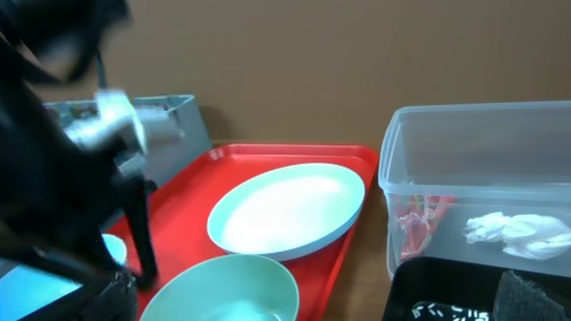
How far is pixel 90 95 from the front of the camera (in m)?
0.793

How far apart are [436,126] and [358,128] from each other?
20.4cm

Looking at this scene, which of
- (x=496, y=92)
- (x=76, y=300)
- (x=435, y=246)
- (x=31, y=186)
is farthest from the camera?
(x=496, y=92)

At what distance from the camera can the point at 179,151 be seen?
2.013ft

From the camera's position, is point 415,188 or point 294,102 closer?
point 415,188

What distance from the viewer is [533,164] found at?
0.402 meters

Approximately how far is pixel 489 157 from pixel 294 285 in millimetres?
279

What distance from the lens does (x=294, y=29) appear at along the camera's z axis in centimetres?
57.0

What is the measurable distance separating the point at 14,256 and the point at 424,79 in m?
0.504

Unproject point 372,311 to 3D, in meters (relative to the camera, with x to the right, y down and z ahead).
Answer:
(0.074, 0.127, 0.313)

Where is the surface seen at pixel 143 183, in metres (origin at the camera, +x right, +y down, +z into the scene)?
(-0.090, 0.014, 0.249)

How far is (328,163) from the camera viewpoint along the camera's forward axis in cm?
51.7

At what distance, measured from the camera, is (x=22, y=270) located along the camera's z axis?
37.4 cm

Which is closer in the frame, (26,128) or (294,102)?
(26,128)

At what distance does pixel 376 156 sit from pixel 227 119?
296 mm

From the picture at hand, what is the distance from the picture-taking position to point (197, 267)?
1.063 feet

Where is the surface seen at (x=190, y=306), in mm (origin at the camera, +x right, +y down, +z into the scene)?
(-78, 121, 319)

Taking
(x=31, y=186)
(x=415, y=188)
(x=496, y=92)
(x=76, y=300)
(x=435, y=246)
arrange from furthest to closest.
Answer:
(x=496, y=92) → (x=435, y=246) → (x=415, y=188) → (x=31, y=186) → (x=76, y=300)

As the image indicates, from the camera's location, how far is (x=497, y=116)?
1.269 ft

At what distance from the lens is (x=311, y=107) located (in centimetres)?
62.2

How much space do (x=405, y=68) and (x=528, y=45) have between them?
0.163 m

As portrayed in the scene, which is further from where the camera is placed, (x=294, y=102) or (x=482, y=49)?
(x=294, y=102)

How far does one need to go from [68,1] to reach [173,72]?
493 millimetres
